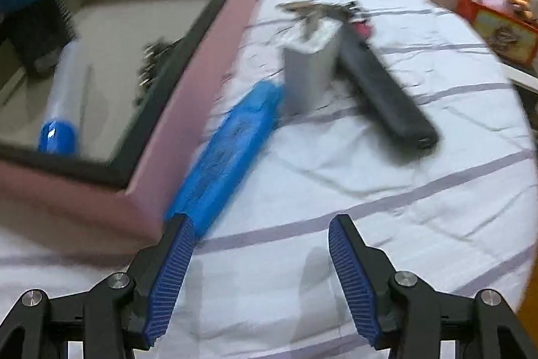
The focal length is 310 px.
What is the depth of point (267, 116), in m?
0.170
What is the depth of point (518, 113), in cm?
18.4
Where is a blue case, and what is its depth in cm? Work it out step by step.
Location: (233, 147)
Edge pixels: (207, 143), (248, 168)
Size in the image = sqrt((248 - 207)^2 + (168 - 143)^2) = 48 px
Real size: about 2.5 cm
Depth = focal length * real size / size in the image = 310 * 2.5 / 48 = 16.1 cm
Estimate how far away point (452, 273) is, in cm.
11.2
